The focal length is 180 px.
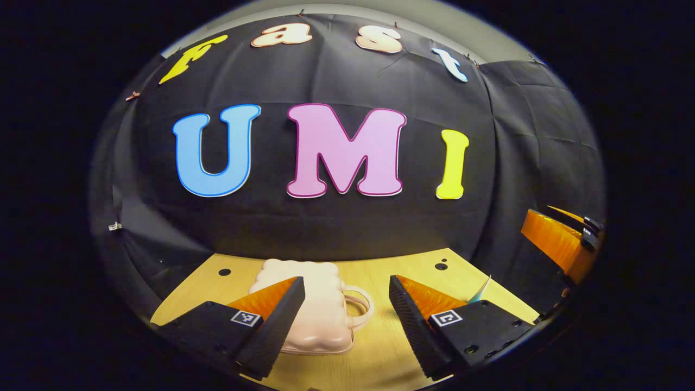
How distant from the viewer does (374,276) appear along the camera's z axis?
0.550 meters

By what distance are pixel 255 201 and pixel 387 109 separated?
51.0 cm

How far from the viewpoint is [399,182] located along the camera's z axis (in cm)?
51.7

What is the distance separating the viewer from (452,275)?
490 mm

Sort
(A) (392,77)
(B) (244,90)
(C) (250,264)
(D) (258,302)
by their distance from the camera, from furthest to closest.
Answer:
1. (C) (250,264)
2. (A) (392,77)
3. (B) (244,90)
4. (D) (258,302)

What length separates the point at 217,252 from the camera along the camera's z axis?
590mm

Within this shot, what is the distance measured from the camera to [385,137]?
470 mm

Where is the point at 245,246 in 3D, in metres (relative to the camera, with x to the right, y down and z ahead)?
(-0.388, 0.205, 0.565)

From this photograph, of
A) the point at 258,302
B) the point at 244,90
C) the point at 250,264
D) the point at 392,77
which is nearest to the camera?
the point at 258,302

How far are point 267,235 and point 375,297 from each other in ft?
1.368

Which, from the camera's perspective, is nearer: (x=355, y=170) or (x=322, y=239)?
(x=355, y=170)

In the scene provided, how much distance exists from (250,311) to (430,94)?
720 mm

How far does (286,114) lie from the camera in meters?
0.417

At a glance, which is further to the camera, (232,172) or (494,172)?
(494,172)

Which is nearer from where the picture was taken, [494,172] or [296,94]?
[296,94]

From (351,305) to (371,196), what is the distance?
1.216ft

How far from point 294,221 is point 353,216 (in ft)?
0.619

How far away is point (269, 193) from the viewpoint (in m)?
0.474

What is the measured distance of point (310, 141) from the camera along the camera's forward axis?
44.5 cm

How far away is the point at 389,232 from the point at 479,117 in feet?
2.229

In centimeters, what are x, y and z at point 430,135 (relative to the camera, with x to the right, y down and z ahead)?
(27.4, -23.8, 48.9)

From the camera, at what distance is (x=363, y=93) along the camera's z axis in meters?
0.433

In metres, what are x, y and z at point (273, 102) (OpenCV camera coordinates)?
(-0.212, -0.320, 0.399)
